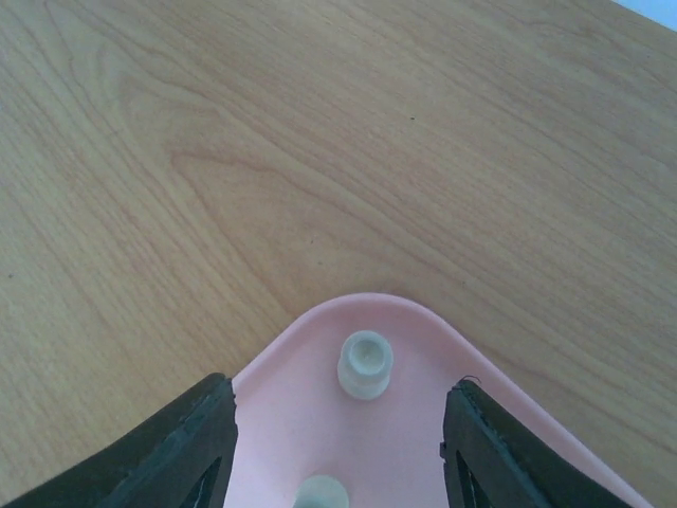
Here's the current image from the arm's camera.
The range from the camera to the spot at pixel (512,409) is 0.12 m.
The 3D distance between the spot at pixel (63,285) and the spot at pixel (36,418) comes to 0.05 m.
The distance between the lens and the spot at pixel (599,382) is 0.13 m.
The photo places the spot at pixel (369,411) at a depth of 0.13 m.
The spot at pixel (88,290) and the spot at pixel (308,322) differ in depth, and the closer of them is the spot at pixel (308,322).
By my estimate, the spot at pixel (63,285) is 0.15 m from the camera.
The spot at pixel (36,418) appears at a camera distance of 0.14 m.
